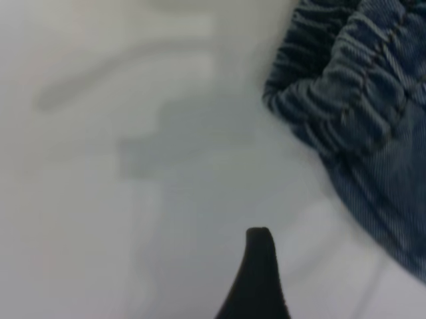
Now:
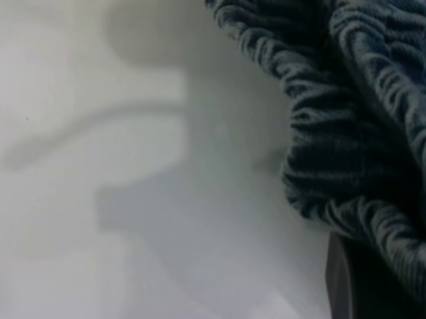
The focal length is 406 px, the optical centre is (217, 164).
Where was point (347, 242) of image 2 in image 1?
on the gripper
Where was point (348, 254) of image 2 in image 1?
on the gripper
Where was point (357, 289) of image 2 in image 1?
on the gripper
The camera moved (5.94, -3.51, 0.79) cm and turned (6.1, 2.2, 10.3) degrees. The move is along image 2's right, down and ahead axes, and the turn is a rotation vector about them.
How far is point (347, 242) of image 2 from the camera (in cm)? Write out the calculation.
In image 1: it moves with the camera, so can't triangulate
Estimated depth ~ 11.5 cm
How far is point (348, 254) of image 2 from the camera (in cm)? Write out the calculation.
In image 1: it moves with the camera, so can't triangulate
Estimated depth ~ 10.7 cm
